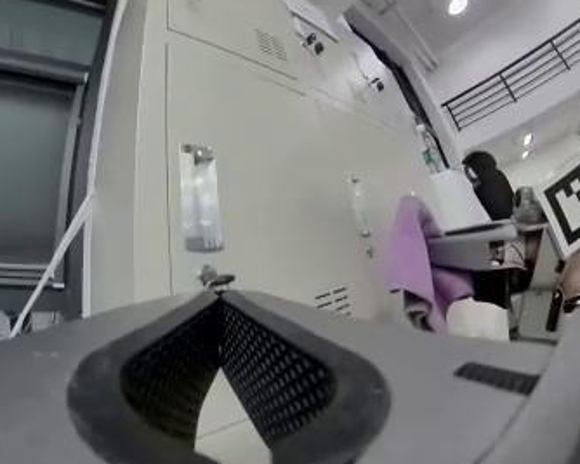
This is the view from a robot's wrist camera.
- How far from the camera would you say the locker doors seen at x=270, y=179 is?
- around 12.5 in
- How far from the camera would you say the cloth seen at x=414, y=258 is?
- around 10.3 in
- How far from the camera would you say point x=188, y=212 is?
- around 9.0 in
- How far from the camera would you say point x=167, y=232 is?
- around 8.3 in
